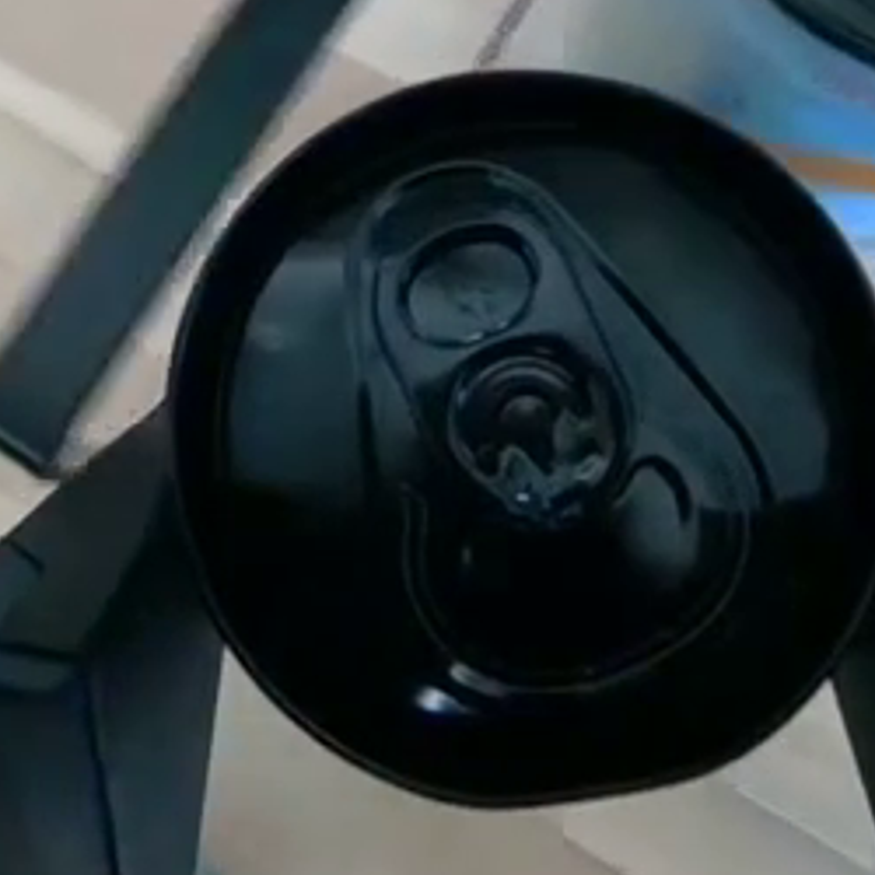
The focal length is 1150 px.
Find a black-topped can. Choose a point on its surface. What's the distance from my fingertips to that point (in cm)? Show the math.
Where the fingertips would meet: pixel (507, 470), depth ≈ 10.9 cm
Black-topped can: pixel (540, 390), depth ≈ 8.4 cm
Ahead = object depth − fingertip depth = 8.4 − 10.9 = -2.5 cm
Right of the fingertips ≈ 0.0 cm
Down from the fingertips ≈ -1.0 cm
Total distance = √(ahead² + right² + down²) = √((-2.5)² + 0.0² + (-1.0)²) = 2.7 cm
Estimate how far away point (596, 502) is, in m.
0.08
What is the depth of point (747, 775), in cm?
26.2
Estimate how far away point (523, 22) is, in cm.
30.5
